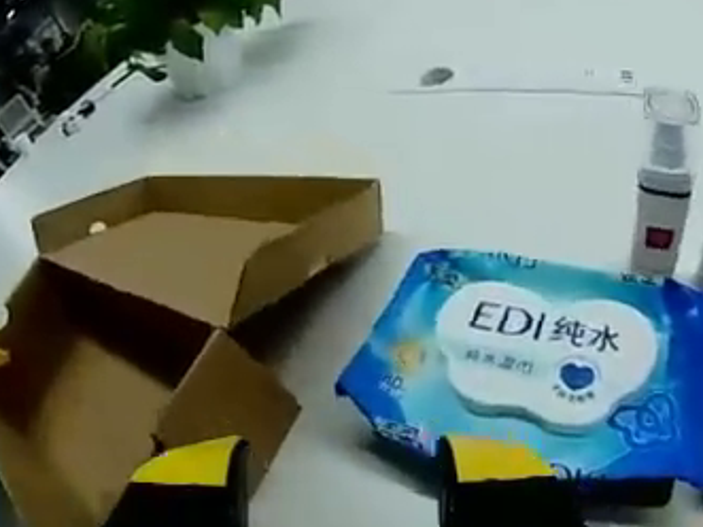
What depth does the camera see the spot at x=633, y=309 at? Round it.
Approximately 19 centimetres.
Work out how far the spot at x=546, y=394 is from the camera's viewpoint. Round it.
Close to 17 centimetres.
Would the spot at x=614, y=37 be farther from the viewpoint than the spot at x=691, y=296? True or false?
true
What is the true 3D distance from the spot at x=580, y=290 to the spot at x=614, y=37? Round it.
Around 39 centimetres, point to point.
